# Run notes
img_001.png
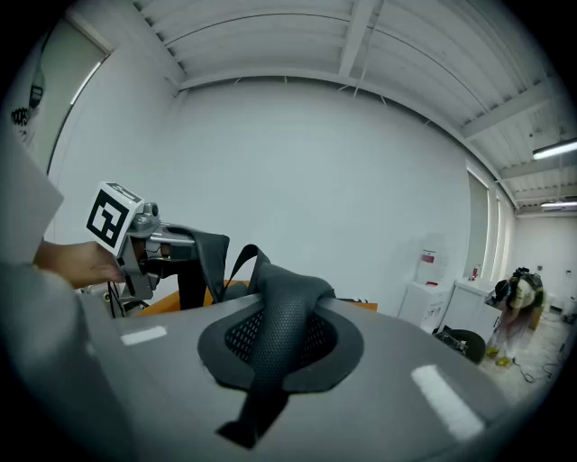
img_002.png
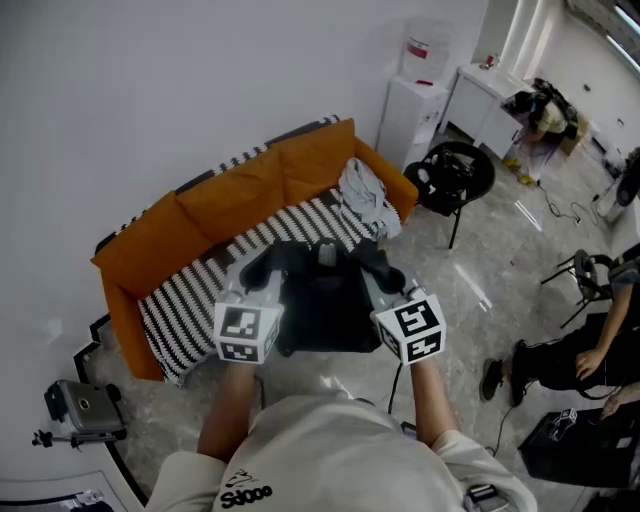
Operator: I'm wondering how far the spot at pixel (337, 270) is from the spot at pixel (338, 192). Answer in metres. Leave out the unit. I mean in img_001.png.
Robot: 0.646
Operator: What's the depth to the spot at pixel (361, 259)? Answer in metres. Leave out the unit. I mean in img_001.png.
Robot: 1.065
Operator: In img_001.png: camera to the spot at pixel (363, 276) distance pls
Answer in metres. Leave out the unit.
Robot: 1.064
